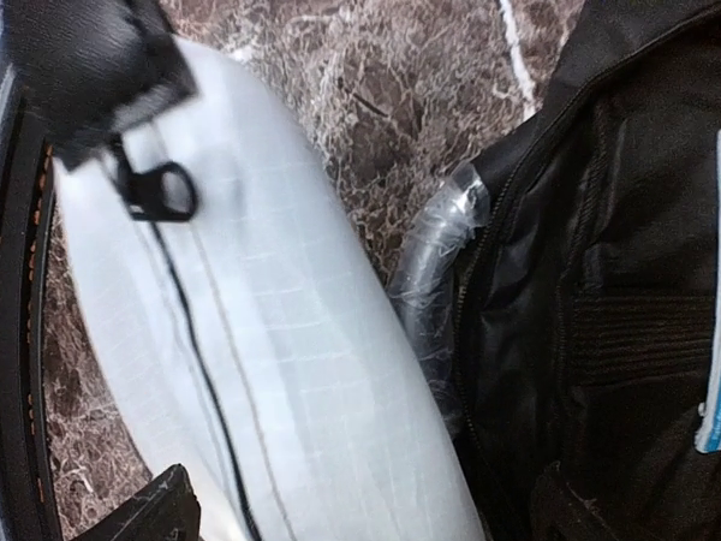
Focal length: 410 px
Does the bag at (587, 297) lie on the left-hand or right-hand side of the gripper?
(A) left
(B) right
B
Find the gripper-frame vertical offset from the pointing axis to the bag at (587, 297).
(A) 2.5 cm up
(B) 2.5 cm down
A
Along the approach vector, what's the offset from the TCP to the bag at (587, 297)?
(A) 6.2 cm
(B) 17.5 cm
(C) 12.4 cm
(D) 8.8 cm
A
